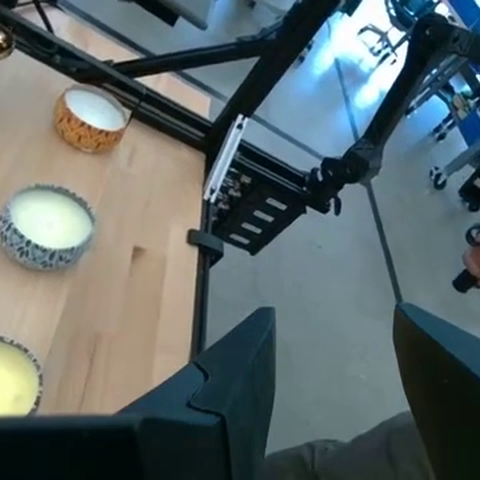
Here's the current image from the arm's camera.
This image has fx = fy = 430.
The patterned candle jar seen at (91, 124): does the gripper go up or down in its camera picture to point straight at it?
To be aimed dead at the patterned candle jar seen at (91, 124), I should move in my camera view up.
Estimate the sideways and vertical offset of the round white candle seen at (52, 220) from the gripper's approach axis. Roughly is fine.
In the tool frame, pointing the fingers straight at the round white candle seen at (52, 220) calls for a shift of 187 millimetres left and 36 millimetres down.
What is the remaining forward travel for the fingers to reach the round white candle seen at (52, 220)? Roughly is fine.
Counting only the direction the gripper points, the round white candle seen at (52, 220) is ahead of the jaw tips by 205 millimetres.
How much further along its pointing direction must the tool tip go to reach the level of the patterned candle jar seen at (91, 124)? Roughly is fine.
Counting only the direction the gripper points, the patterned candle jar seen at (91, 124) is ahead of the jaw tips by 307 millimetres.
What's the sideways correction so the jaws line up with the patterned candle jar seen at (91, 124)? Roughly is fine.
For the fingers to line up with the patterned candle jar seen at (91, 124), the hand should shift 193 millimetres left.
